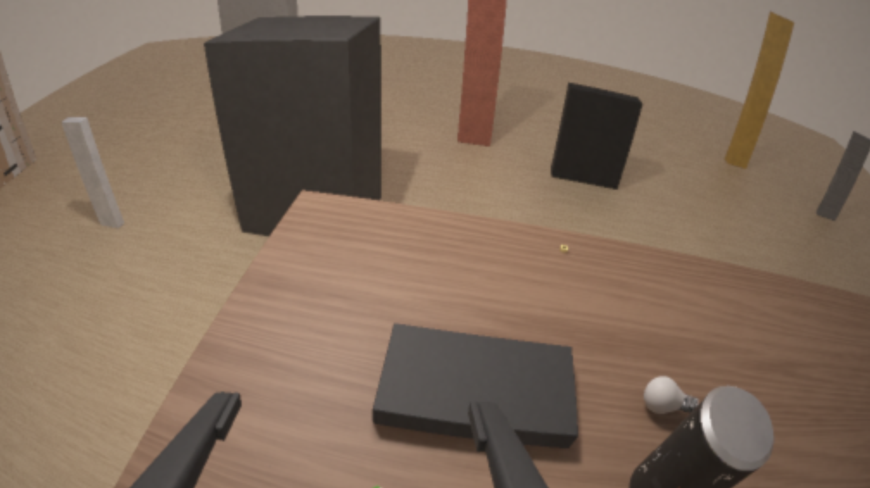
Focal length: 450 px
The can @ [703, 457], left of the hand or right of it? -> right
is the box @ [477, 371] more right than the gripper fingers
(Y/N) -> Y
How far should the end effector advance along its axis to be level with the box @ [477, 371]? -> 20.9 cm ahead.
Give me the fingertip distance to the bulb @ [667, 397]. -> Roughly 33.7 cm.
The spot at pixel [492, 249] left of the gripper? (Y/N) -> N
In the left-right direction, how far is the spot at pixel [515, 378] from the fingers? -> It's 12.0 cm to the right.
